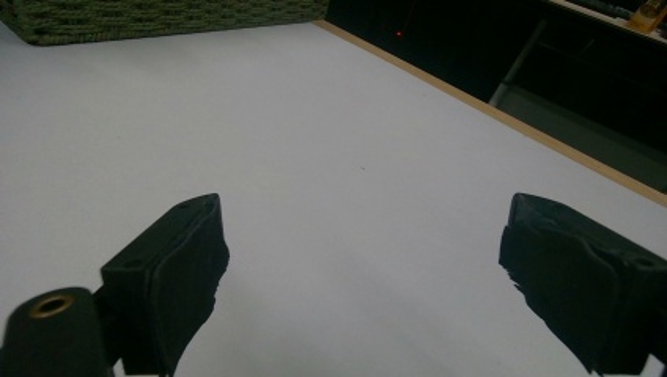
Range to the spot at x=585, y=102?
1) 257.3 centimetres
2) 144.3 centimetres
2)

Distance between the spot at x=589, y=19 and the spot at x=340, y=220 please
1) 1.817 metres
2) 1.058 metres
2)

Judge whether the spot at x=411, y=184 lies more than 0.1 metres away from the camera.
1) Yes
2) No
1)

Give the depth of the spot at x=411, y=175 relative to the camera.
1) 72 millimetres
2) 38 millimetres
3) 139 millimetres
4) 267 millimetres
4)

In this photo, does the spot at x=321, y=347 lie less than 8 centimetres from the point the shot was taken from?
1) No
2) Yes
1)

